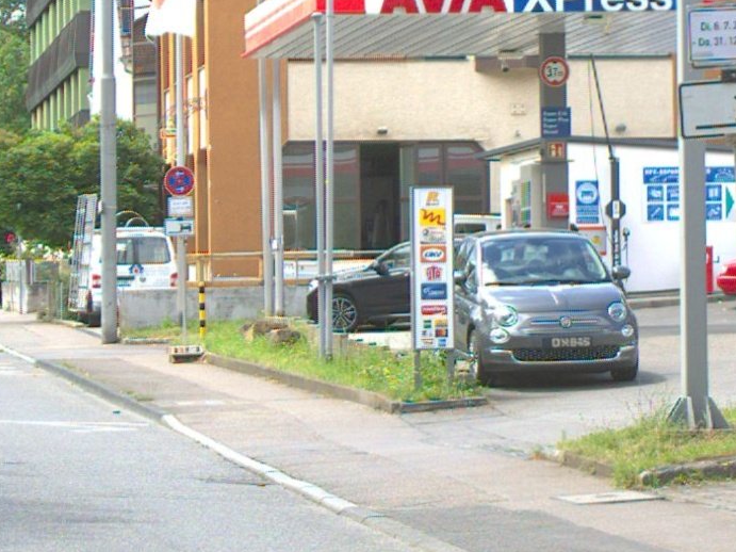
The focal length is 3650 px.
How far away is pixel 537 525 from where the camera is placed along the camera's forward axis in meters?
21.7

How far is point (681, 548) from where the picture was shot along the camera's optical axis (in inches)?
764

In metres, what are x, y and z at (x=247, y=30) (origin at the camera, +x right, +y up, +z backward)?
(-2.43, 4.95, -74.12)

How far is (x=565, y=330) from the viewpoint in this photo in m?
35.6

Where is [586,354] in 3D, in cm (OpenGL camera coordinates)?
(212, -76, -3581)

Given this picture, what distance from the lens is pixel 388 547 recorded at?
20.4 meters

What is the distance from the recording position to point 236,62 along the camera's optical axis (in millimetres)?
74086

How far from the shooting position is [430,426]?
109 feet

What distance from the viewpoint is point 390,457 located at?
92.8ft

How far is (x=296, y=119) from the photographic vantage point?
62.6 metres

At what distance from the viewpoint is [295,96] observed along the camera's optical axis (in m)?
62.7
